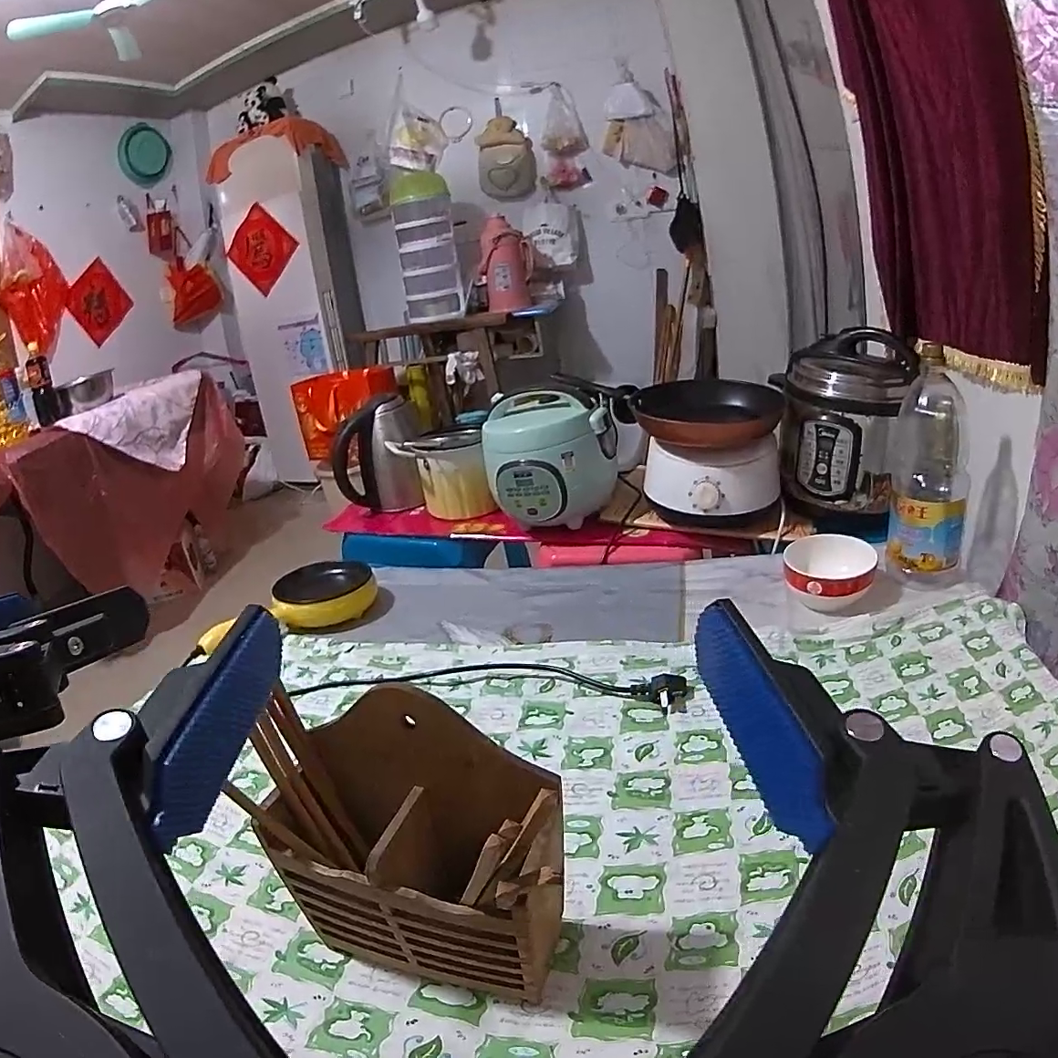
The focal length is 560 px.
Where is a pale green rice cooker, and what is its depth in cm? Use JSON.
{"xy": [551, 446], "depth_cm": 85.2}
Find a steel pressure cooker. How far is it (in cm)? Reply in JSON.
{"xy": [845, 393], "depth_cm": 70.4}
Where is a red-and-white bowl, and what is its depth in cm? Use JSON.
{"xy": [830, 574], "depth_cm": 54.7}
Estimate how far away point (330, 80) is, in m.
2.267
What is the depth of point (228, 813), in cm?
36.6
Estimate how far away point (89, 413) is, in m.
1.369
